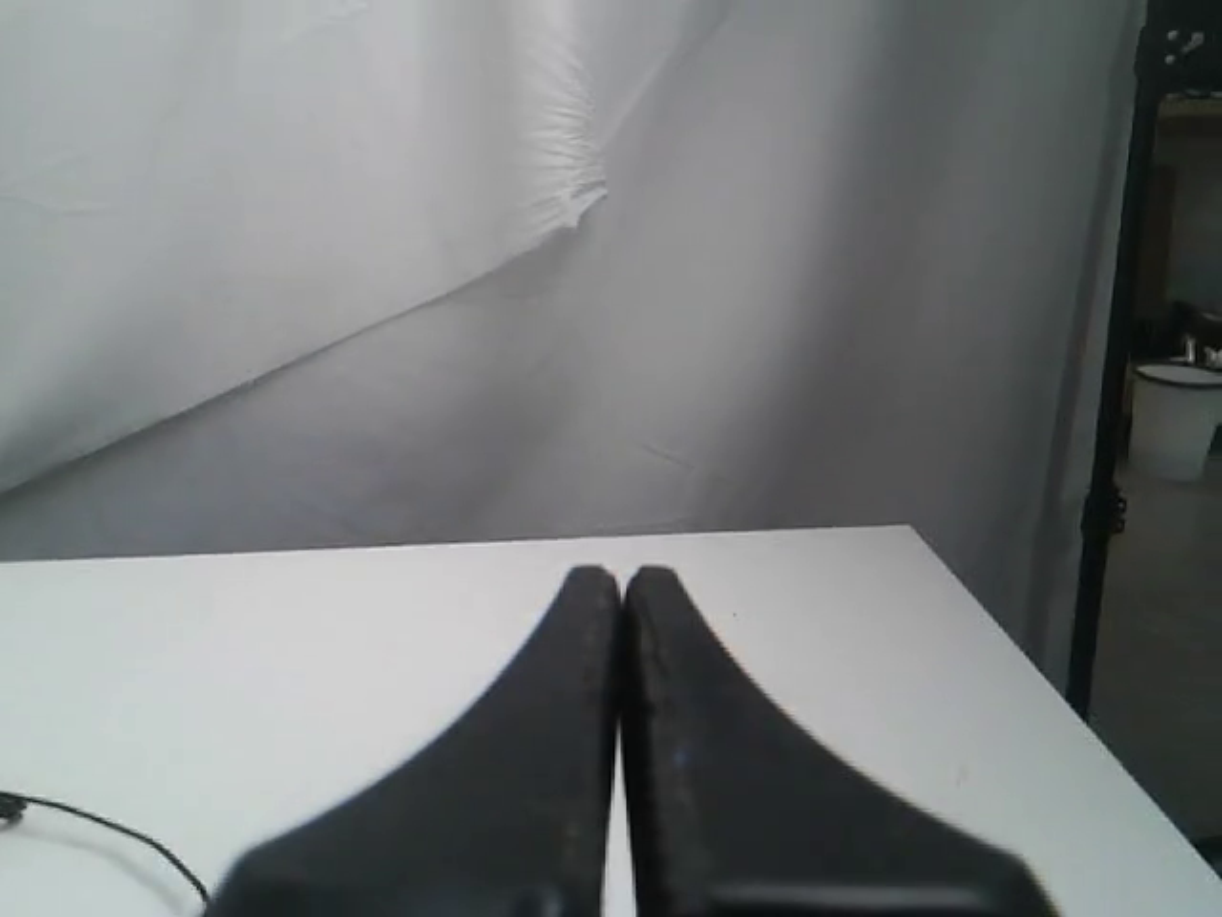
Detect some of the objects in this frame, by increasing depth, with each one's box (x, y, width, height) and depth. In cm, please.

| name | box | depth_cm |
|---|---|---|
| white fabric curtain | [0, 0, 603, 489] | 86.5 |
| white fabric curtain | [0, 0, 1140, 671] | 91.4 |
| black metal pole | [1065, 52, 98, 666] | 94.4 |
| white bucket | [1130, 363, 92, 118] | 274.5 |

